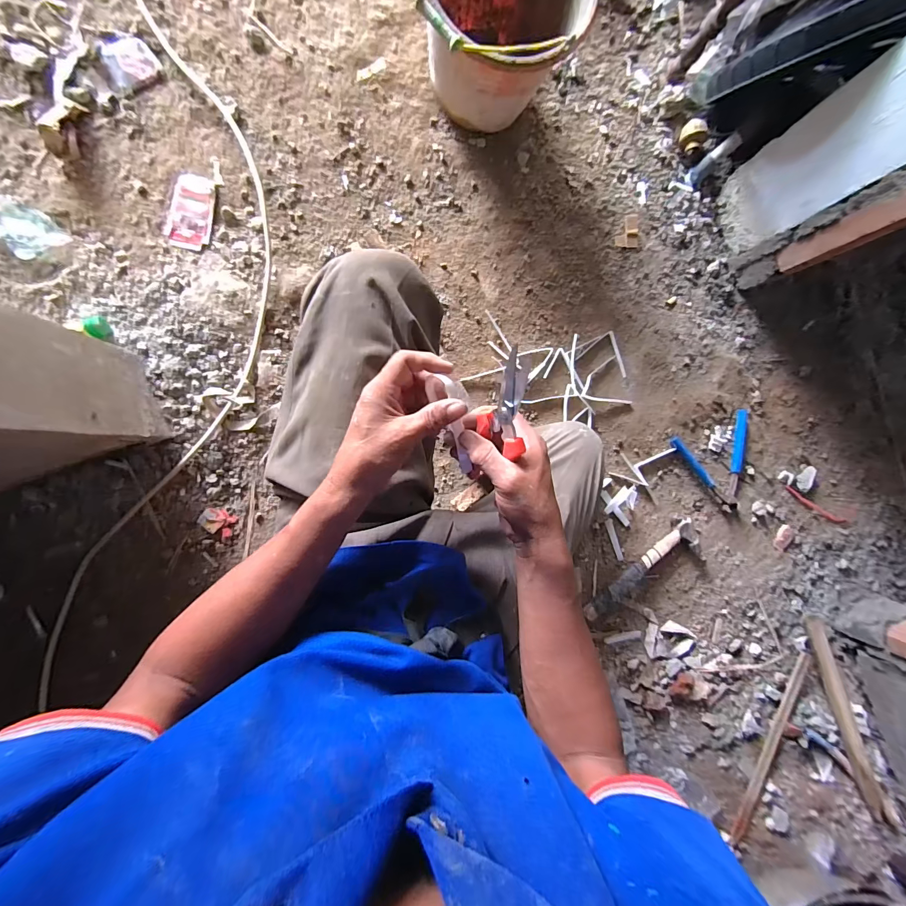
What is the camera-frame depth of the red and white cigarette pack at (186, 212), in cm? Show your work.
Opposite edges: (201, 176), (183, 249)
Actual size parallel to the image plane: about 12.9 cm
Apparent size = sqrt((201 - 183)^2 + (249 - 176)^2) = 75 px
Focal length: about 400 px
Distance = focal length * actual size / apparent size = 400 * 12.9 / 75 = 68.8 cm
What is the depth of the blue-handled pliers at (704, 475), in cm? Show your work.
Opposite edges: (737, 411), (736, 509)
Actual size parallel to the image plane: about 21.3 cm
Apparent size = sqrt((737 - 736)^2 + (509 - 411)^2) = 98 px
Distance = focal length * actual size / apparent size = 400 * 21.3 / 98 = 86.9 cm
